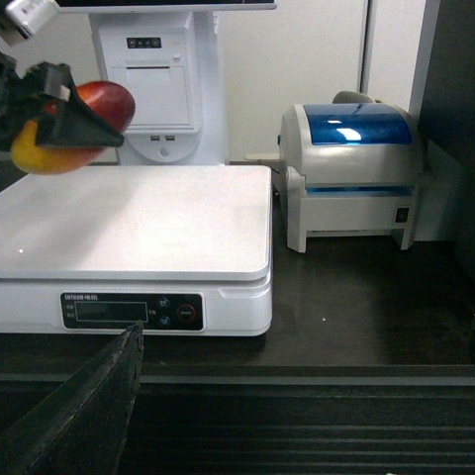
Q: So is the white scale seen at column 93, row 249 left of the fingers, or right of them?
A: left
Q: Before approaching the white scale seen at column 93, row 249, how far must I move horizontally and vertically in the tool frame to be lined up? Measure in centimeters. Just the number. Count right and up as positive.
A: (-18.0, -12.7)
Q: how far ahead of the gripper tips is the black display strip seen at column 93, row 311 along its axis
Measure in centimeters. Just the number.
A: 20.9
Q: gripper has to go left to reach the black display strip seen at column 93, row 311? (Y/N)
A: Y
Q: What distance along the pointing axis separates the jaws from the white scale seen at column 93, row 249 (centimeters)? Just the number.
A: 25.4
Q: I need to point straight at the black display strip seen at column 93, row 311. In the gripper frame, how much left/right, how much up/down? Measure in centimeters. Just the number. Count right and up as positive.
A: (-17.0, -16.5)
